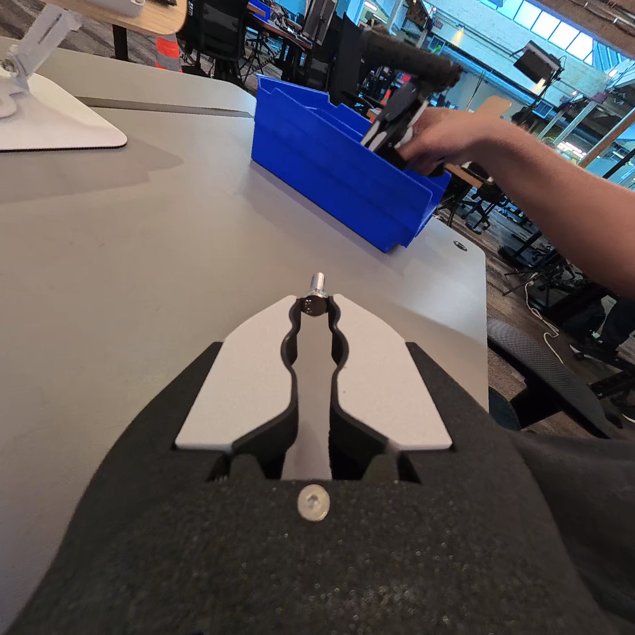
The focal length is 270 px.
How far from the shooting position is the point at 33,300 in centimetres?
16.2

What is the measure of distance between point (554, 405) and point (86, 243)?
62.8cm

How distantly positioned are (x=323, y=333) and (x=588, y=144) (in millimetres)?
7641

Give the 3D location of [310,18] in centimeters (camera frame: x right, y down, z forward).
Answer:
(-5.7, -253.0, 225.1)

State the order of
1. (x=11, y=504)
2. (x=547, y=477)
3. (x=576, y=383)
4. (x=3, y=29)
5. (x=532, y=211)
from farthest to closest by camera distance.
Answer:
(x=3, y=29), (x=576, y=383), (x=532, y=211), (x=547, y=477), (x=11, y=504)

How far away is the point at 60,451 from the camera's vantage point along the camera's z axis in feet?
0.408

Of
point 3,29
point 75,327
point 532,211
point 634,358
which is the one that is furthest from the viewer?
point 634,358

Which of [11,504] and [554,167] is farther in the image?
[554,167]

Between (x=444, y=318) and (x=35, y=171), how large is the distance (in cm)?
44.3

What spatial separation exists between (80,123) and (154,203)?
0.145 m

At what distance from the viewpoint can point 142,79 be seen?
0.459 meters

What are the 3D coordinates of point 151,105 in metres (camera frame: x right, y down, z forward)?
(-0.253, -0.323, 0.406)

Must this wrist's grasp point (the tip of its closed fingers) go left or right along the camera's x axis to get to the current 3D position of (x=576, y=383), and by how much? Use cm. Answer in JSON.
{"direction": "right", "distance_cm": 42.1}

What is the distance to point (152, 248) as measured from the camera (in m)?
0.225

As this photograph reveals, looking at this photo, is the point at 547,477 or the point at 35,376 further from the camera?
the point at 547,477

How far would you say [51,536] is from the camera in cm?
10.7

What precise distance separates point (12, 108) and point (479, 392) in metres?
0.539

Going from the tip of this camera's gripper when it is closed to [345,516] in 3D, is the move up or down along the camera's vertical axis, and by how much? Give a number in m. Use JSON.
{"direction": "down", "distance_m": 0.045}

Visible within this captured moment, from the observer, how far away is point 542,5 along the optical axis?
443.5 centimetres

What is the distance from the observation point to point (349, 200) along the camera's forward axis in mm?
379

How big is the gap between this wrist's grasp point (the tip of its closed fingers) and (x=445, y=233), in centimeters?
56.2

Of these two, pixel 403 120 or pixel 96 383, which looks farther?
pixel 403 120

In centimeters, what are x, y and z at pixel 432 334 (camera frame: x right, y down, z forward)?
(13.5, 2.0, 31.3)

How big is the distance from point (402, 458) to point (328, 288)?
0.237 meters

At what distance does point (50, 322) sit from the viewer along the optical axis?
0.517 feet

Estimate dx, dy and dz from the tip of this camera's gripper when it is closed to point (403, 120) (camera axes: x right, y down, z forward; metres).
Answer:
(0.110, -0.241, 0.196)

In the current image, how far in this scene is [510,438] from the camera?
26.7 centimetres
